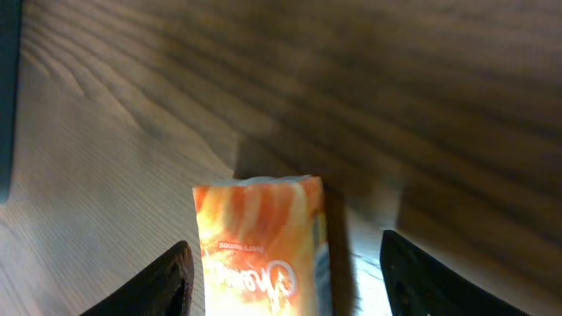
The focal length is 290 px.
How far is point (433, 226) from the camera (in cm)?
9.8
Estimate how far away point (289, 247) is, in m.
0.095
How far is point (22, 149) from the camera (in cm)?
28.1
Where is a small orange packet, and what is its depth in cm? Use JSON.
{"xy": [260, 213], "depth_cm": 10.0}
